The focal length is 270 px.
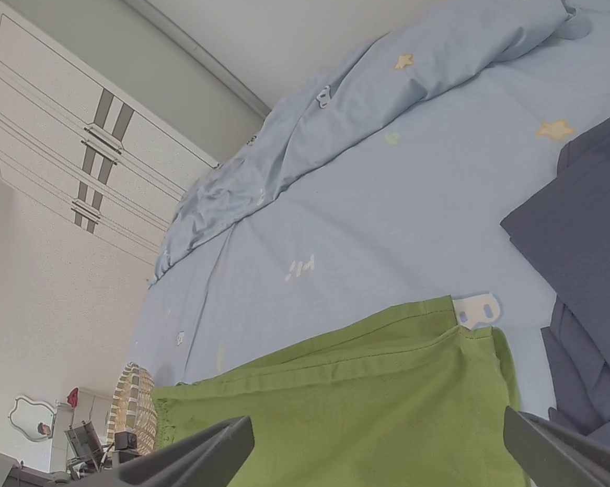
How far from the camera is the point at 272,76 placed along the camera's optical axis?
4.610ft

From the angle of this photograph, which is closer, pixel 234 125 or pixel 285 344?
pixel 285 344

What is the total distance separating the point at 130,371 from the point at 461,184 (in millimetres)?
696

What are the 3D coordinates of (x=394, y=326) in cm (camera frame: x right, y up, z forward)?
(7.0, -6.5, 19.9)

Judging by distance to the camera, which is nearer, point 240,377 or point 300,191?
point 240,377

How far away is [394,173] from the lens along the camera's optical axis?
0.326m

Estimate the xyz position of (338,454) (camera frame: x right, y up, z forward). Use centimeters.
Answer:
(1.8, -16.0, 16.8)

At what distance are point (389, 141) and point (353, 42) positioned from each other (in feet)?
3.751

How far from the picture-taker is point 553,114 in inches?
7.58

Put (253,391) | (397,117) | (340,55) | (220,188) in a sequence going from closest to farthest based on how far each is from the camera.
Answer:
(253,391) → (397,117) → (220,188) → (340,55)

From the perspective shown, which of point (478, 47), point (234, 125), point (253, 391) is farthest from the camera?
point (234, 125)

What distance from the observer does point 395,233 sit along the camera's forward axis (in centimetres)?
26.7

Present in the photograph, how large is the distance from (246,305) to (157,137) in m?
1.173

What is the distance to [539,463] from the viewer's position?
0.134 feet

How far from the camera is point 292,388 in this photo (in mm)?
223

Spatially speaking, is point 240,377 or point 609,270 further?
point 240,377

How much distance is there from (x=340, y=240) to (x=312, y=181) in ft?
0.615

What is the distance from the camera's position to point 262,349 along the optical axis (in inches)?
13.01

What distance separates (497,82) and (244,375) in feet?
1.547

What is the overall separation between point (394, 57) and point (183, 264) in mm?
826

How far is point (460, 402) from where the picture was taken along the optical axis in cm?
13.2

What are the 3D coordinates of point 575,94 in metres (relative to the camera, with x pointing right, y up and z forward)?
(0.270, 0.178, 0.182)

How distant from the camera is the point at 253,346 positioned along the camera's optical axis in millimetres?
348
